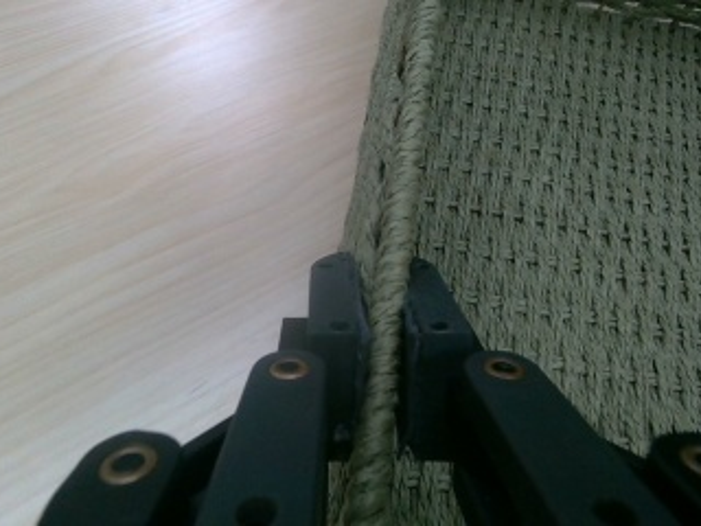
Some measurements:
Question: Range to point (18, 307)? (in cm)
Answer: 19.2 cm

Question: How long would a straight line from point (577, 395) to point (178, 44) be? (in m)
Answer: 0.279 m

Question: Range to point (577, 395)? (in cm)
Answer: 19.3 cm

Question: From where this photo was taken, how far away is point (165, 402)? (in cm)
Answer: 18.3 cm

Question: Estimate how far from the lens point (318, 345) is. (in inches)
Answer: 3.2 in

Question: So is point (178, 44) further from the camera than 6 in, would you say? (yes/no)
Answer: Yes

